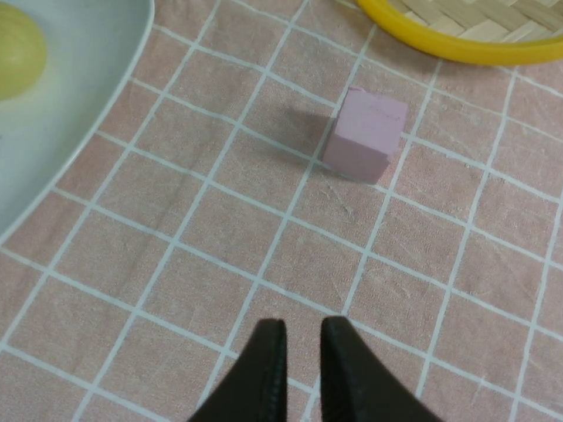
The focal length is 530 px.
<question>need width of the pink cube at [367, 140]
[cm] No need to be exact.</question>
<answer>4cm.</answer>
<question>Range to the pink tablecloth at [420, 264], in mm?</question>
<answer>292mm.</answer>
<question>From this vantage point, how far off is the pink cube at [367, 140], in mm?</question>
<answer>278mm.</answer>
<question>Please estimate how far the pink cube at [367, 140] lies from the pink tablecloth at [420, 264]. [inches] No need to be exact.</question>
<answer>3in.</answer>
